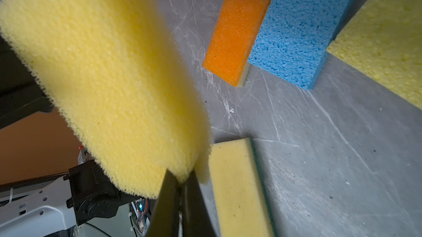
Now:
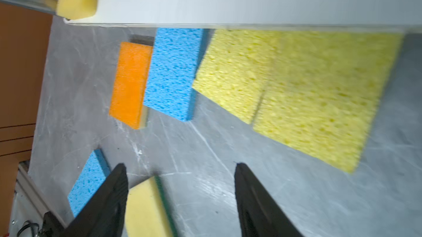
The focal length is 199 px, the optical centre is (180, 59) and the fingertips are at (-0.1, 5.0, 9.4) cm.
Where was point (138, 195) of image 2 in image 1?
[229, 151]
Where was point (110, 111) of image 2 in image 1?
[203, 64]
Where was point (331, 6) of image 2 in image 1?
out of view
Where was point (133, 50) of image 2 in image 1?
[243, 1]
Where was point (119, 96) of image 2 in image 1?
[217, 49]
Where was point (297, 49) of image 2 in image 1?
out of view
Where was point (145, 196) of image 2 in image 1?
[239, 154]
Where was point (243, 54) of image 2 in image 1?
out of view
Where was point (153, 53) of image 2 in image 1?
[269, 6]
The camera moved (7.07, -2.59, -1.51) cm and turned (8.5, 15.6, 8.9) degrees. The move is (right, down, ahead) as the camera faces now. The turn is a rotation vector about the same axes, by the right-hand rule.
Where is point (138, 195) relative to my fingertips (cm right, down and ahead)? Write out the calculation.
In image 1: (229, 151)
Lens distortion: small
Corrected for the turn = (229, 151) rotated by (-8.5, -15.6, -8.9) degrees = (192, 180)
Parallax in x = 192 - 138 = 54 px
Pixels from centre = 192 - 180 = 12 px
Depth = (focal length * move right - pixels from centre * move ahead) / parallax = (199 * 7.07 - 12 * (-1.51)) / 54 = (1406.93 - (-18.12)) / 54 = 1425.05 / 54 = 26.4 cm
Right of the camera: about -5.6 cm
Down from the camera: about 16.9 cm
From the fingertips = (right, down, depth) - fingertips = (-5.6, 16.9, 26.4) - (-0.1, 5.0, 9.4) = (-5.5, 11.9, 17.0) cm
If I closed now, would that point be between the fingertips? no
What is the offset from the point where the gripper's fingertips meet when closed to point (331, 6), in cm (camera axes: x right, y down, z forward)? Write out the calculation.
In image 1: out of view, so can't triangulate
Estimated depth: about 12.9 cm
Right of the camera = (x - centre x) * depth / focal length = (331 - 180) * 12.9 / 199 = 9.8 cm
Down from the camera = (y - centre y) * depth / focal length = (6 - 59) * 12.9 / 199 = -3.4 cm
From the fingertips = (right, down, depth) - fingertips = (9.8, -3.4, 12.9) - (-0.1, 5.0, 9.4) = (9.9, -8.4, 3.5) cm
If I closed now, would that point be between the fingertips? no
